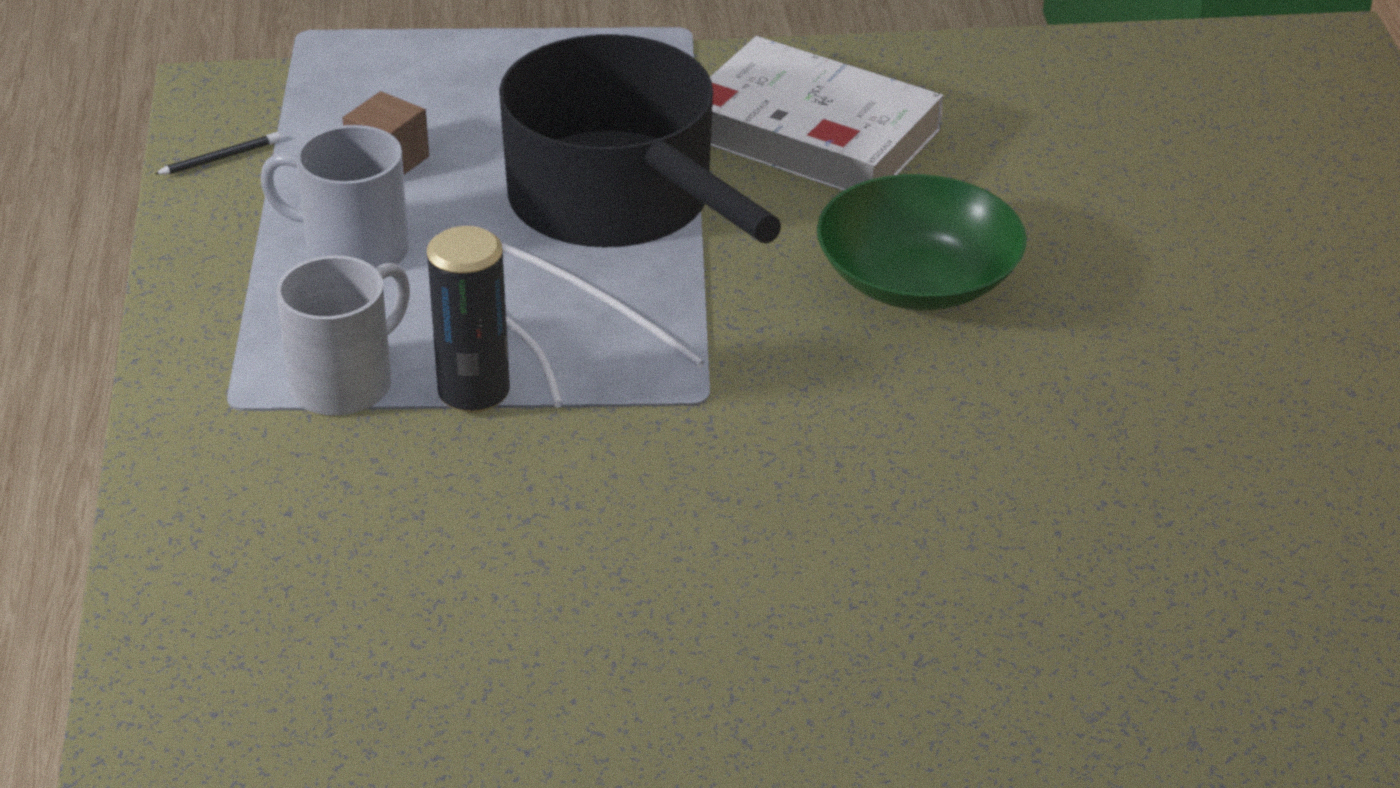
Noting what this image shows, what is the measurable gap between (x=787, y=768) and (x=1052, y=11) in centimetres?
221.0

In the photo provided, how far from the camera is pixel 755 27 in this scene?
357.8cm

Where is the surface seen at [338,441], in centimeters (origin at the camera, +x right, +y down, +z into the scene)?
(-25.9, 3.4, 177.0)

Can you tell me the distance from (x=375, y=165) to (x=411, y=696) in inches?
20.70

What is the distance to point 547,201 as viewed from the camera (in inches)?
76.31

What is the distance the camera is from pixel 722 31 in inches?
140.50

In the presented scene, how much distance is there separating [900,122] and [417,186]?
400 mm

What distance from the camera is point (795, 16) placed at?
11.821 ft

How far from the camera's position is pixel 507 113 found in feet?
6.321

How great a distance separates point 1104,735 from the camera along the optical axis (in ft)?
5.104

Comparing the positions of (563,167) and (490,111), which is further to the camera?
(490,111)

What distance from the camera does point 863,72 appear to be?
2.091m

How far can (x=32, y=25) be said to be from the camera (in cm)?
356.5

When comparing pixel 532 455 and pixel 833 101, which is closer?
pixel 532 455

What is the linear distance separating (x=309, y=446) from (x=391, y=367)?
10.1 centimetres

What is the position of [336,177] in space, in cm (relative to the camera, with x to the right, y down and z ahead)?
(-28.7, -17.1, 194.6)

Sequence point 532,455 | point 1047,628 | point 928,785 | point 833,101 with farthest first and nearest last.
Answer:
point 833,101, point 532,455, point 1047,628, point 928,785
